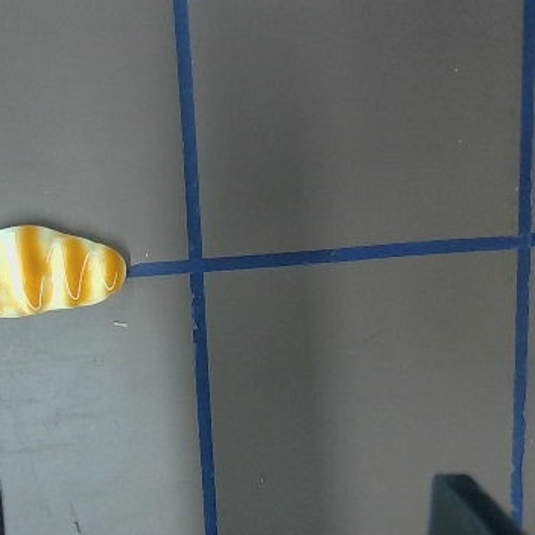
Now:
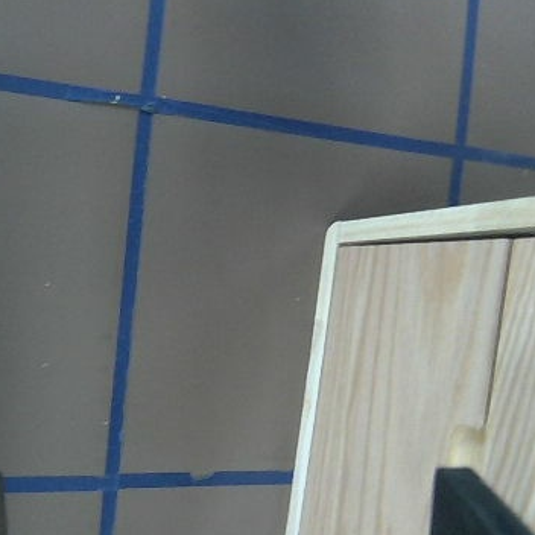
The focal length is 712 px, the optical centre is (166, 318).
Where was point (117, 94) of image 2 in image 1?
out of view
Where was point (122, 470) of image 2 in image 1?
[533, 229]
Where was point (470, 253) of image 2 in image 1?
out of view
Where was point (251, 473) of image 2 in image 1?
out of view
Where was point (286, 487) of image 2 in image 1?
out of view
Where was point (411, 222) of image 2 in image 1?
out of view
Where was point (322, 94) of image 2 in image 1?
out of view
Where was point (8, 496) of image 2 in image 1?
[437, 258]
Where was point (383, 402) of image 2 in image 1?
out of view
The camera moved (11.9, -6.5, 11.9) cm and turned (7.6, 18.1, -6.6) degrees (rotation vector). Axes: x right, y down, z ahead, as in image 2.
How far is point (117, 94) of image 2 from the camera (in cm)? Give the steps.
Match in image 1: out of view, so can't triangulate
Estimated depth ≈ 42.3 cm
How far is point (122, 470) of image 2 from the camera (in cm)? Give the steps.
Match in image 1: (533, 229)
Lens distortion: small
Corrected for the turn = (533, 229) rotated by (-7.6, -18.1, 6.6) degrees = (282, 355)
Parallax in x = 282 - 122 = 160 px
Pixels from centre = 282 - 166 = 116 px
Depth = (focal length * move right - pixels from centre * move ahead) / parallax = (712 * 11.9 - 116 * 11.9) / 160 = (8472.8 - 1380.4) / 160 = 7092.4 / 160 = 44.3 cm
